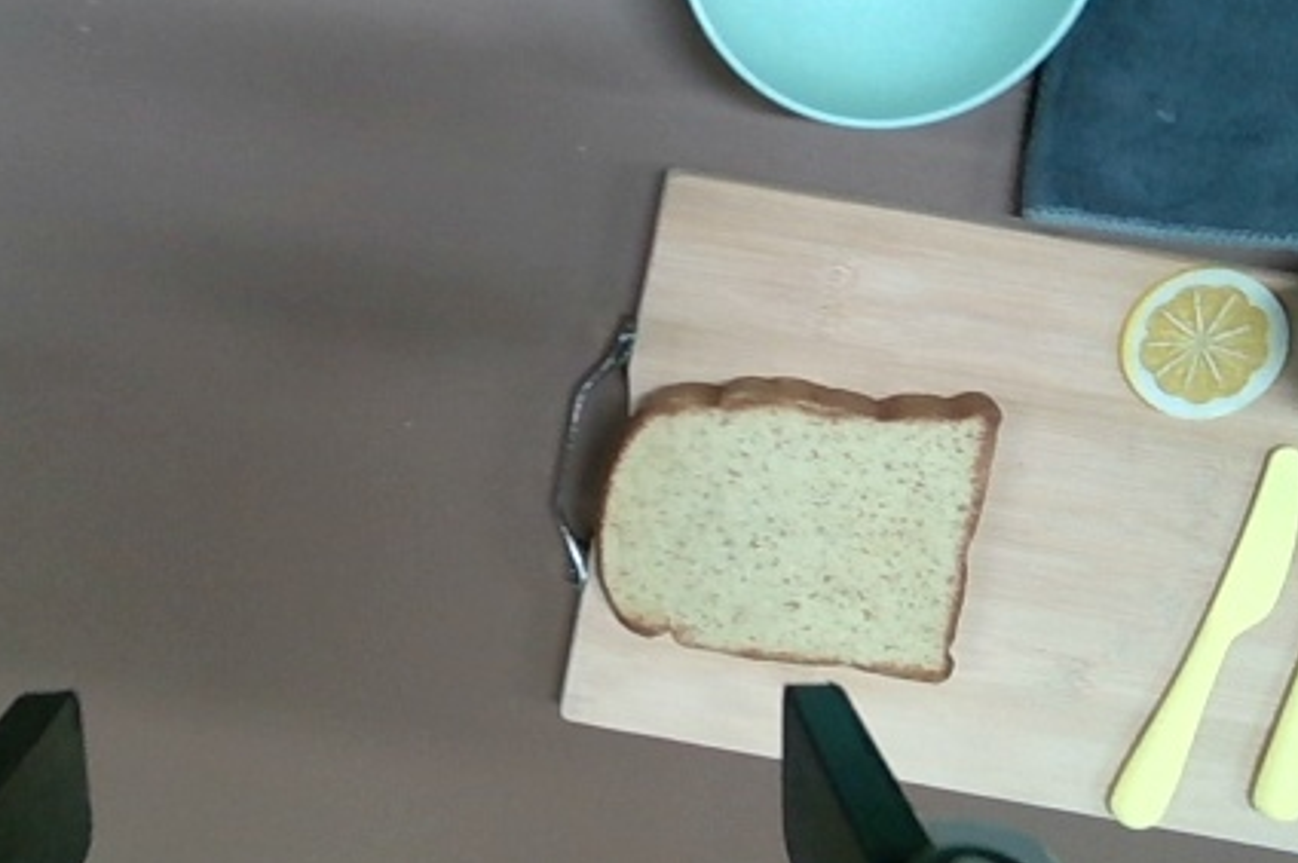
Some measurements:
> How far should the jaws open to grab the lemon slice located at (1204, 344)?
1. 9.5 cm
2. 5.9 cm
2
> What depth does the camera see the lemon slice located at (1204, 344) at?
1. 124.0 cm
2. 87.3 cm
3. 43.3 cm
4. 61.4 cm
3
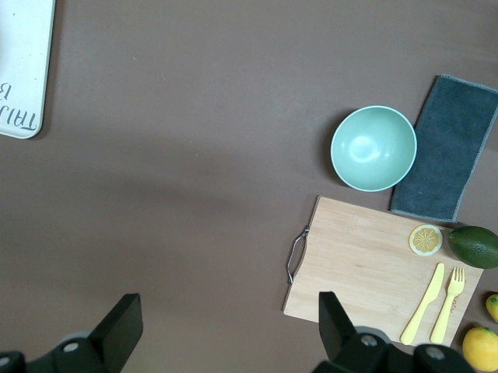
> What depth does the camera see the lemon slice at?
1. 53.1 cm
2. 116.1 cm
1
